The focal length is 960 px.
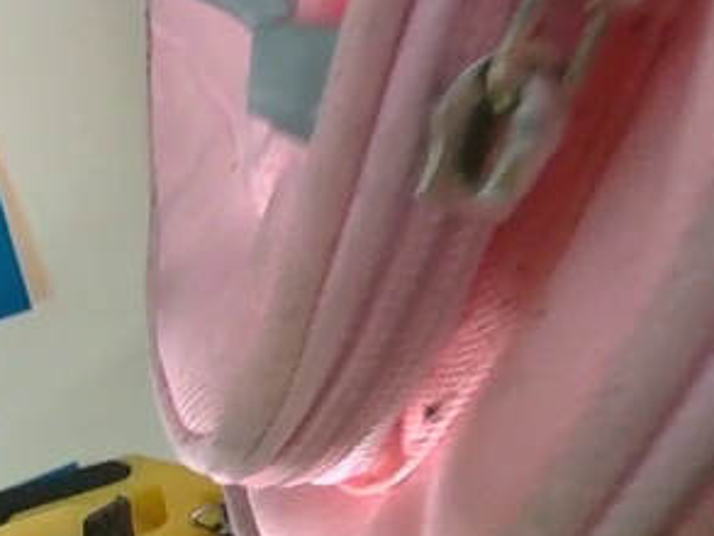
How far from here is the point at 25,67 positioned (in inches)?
24.95

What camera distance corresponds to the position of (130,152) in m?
0.679

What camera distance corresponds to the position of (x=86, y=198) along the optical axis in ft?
2.209

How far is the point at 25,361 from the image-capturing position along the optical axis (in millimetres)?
681

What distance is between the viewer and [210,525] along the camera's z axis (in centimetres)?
18.7

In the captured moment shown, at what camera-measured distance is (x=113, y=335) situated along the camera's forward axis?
2.316 ft

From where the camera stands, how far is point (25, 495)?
0.655ft

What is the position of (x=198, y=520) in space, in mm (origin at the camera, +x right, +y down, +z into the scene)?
(-31, 49, 187)

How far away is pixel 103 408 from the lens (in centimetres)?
71.7

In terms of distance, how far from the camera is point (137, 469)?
20.0 centimetres

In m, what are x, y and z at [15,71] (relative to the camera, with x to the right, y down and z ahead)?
(-0.231, -0.133, 0.632)
